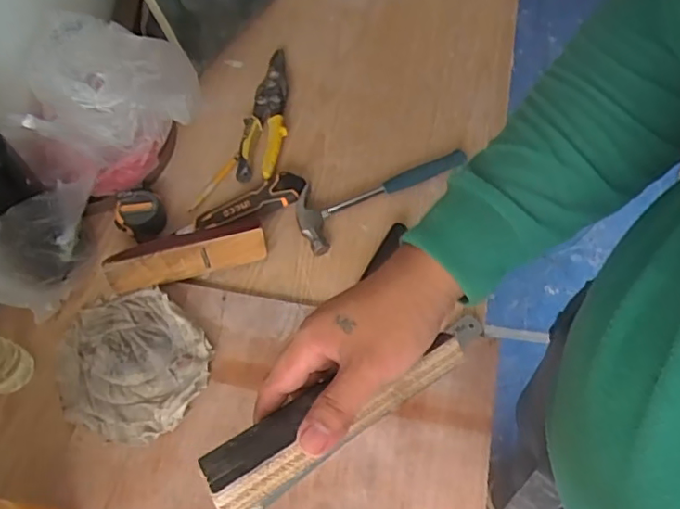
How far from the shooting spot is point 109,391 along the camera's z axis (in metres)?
0.642

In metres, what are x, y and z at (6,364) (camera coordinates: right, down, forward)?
(-0.362, 0.120, 0.619)

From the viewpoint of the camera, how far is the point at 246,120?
83.0 centimetres

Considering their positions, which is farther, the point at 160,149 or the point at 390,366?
the point at 160,149

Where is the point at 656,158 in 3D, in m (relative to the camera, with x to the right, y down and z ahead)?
(0.193, -0.059, 0.342)

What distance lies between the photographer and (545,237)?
0.340 m

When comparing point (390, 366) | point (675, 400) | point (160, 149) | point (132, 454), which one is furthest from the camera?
point (160, 149)

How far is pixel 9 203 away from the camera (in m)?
0.590

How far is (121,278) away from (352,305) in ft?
1.463

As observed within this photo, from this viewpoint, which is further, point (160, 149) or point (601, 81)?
point (160, 149)

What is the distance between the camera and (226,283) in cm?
72.8

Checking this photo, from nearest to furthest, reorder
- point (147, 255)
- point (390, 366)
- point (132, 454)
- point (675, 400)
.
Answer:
point (675, 400) < point (390, 366) < point (132, 454) < point (147, 255)

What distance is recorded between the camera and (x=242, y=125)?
0.826m

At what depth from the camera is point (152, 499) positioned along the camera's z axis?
0.594 metres

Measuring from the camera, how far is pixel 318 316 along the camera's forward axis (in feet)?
1.120

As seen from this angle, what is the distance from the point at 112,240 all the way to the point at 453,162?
1.539 ft

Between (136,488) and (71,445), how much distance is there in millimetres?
92

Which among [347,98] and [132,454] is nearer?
[132,454]

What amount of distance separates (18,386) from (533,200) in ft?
2.040

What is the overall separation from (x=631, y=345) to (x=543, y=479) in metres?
0.254

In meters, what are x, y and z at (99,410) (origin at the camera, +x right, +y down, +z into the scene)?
(-0.265, 0.172, 0.626)

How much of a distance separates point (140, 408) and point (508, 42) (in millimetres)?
770

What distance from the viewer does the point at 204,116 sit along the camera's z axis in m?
0.804
